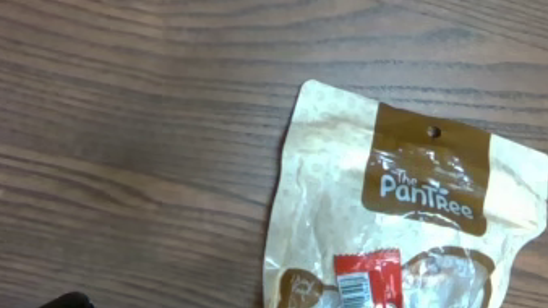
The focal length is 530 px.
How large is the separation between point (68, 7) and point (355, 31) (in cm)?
14.7

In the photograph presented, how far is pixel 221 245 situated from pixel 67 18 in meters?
0.138

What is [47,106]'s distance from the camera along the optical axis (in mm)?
283

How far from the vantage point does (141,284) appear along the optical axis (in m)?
0.285

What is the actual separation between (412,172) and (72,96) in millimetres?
176

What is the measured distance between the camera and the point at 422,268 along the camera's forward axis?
26.4cm

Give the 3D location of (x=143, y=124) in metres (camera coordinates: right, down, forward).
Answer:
(-0.064, -0.015, 0.285)

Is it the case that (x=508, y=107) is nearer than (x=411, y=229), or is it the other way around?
(x=411, y=229)

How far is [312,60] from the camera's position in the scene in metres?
0.288

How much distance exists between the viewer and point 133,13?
285 millimetres

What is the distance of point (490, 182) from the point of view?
0.275 meters

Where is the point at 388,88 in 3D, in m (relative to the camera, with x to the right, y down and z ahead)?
(0.065, -0.037, 0.290)

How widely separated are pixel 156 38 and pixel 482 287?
217 millimetres

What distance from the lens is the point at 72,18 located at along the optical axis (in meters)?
0.283

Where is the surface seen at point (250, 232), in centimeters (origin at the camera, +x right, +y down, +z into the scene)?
(-1.1, 4.1, 28.7)

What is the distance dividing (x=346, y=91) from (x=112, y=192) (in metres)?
0.131

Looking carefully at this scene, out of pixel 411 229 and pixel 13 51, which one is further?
pixel 13 51

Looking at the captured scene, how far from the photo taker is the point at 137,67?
28.5 centimetres

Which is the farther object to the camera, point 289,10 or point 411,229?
point 289,10

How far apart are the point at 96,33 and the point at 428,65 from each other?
177 millimetres

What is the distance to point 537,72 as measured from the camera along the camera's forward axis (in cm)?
29.4
